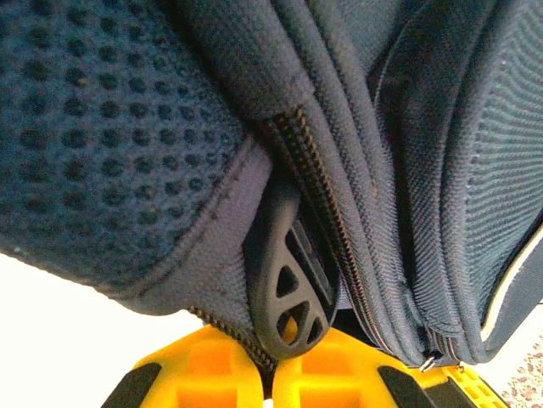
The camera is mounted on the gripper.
### Measure how far pixel x=260, y=138 and pixel x=232, y=364 are from each other.
(A) 0.04 m
(B) 0.02 m
(C) 0.01 m
(A)

### Of pixel x=260, y=138 and pixel x=39, y=376, is the latter farther from the camera?
(A) Yes
(B) No
(A)

### I'd like the distance from the camera to pixel x=232, y=364.
(A) 0.06 m
(B) 0.01 m
(C) 0.03 m
(A)

### How far is pixel x=296, y=186 from pixel x=39, y=376?
(A) 0.85 m
(B) 0.39 m
(C) 0.18 m
(D) 0.08 m
(C)

### Work out how far pixel x=299, y=163 is from the camera's viewpoint.
(A) 0.06 m
(B) 0.04 m
(A)

### How far away from the viewer does pixel x=305, y=262 sit?
(A) 0.29 m
(B) 0.12 m
(C) 0.07 m
(D) 0.19 m
(C)

### So how far away from us is pixel x=172, y=347 in this picture?
(A) 0.03 m
(B) 0.07 m
(B)

### Give me the range from the camera to pixel x=296, y=186.
(A) 0.07 m
(B) 0.14 m
(A)

